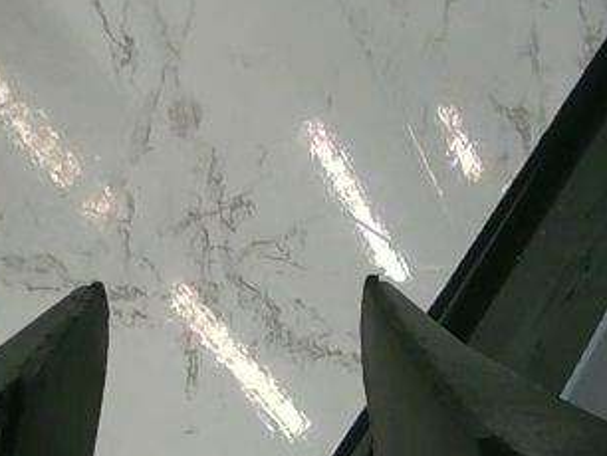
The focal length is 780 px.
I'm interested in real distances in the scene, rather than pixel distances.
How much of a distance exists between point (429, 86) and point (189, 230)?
0.134 meters

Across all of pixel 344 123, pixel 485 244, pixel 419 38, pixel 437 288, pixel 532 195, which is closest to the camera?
pixel 344 123

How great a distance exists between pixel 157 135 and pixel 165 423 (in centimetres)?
10.0

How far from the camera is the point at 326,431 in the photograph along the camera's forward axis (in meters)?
0.333

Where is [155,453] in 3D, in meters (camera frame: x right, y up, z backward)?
(-0.051, -0.077, -0.265)

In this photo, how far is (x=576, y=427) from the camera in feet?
0.272

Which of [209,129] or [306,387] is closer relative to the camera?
[209,129]

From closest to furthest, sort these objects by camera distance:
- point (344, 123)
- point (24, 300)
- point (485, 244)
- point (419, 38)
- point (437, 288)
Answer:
point (24, 300), point (344, 123), point (419, 38), point (437, 288), point (485, 244)

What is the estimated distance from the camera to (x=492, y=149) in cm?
38.0

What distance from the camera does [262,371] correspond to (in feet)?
0.969

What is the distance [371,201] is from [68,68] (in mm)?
148

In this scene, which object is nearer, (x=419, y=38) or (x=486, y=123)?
(x=419, y=38)

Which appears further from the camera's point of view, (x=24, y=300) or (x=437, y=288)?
(x=437, y=288)

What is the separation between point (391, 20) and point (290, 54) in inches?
2.24

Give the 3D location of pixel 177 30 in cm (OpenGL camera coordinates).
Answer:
(-3.9, 6.1, -23.5)

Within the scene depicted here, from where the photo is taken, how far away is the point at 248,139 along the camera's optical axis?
26.6 centimetres

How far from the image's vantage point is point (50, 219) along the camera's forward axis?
0.217 m

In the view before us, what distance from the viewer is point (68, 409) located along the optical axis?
0.113m

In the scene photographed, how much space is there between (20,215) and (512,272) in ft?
0.918

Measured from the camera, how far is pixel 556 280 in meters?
0.450

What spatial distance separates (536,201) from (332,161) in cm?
17.0

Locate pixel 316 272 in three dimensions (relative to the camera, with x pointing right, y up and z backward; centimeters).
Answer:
(0.5, -1.7, -30.5)

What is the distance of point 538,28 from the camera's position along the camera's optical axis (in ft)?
1.271
